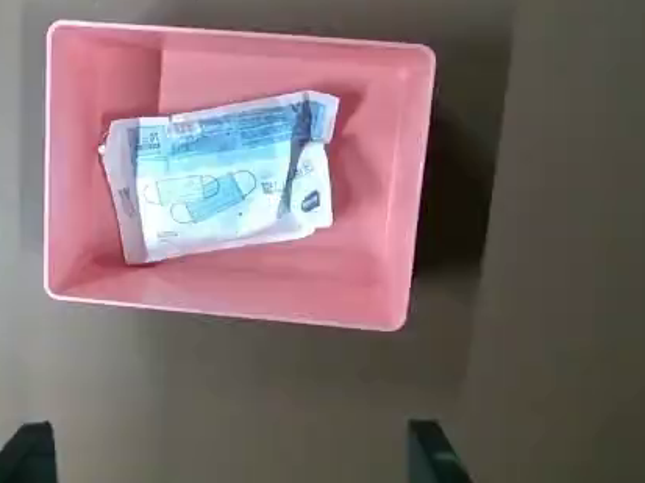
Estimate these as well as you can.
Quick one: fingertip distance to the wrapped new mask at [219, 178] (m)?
Approximately 0.440 m.
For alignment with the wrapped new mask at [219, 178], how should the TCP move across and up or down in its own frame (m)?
0.041 m to the left; 0.039 m up.
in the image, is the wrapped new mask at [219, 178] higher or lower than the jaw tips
Higher.
